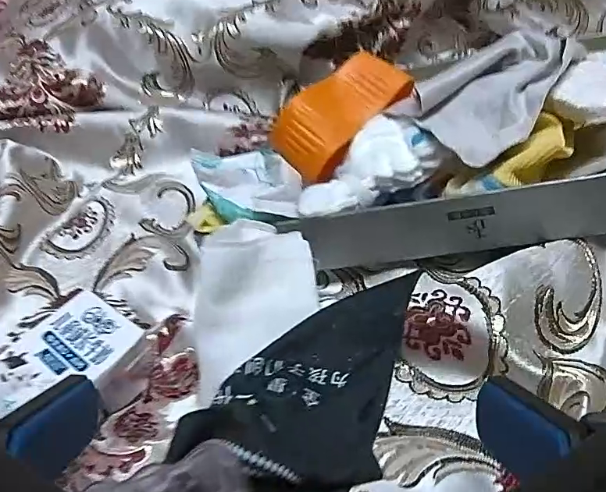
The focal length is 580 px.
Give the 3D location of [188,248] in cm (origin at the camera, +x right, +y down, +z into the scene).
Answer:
(-8.4, 0.1, 42.3)

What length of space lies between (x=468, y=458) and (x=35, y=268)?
1.119 ft

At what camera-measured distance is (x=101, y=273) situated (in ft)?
1.328

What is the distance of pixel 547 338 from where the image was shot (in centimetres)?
23.8

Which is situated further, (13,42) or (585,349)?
(13,42)

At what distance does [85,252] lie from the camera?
42.8cm

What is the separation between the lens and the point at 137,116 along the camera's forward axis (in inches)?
22.22

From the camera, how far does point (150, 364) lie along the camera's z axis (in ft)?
1.077

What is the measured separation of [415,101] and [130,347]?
21.4 cm

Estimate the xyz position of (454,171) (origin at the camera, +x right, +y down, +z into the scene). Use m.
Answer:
(0.078, -0.039, 0.293)

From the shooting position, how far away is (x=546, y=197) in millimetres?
242

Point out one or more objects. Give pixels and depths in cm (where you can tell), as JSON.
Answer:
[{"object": "white sock", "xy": [251, 296], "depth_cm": 30.4}, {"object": "grey cloth", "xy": [497, 101], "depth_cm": 28.1}, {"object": "dark sock", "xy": [318, 390]}, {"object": "grey tray", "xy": [552, 226]}, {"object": "clear plastic pack", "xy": [177, 491]}]

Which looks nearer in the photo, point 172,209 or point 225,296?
point 225,296

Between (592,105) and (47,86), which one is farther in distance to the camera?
(47,86)

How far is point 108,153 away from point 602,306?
46.2 centimetres

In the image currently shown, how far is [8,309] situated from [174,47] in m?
0.321

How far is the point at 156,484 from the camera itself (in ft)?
0.647

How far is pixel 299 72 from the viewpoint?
56.5cm
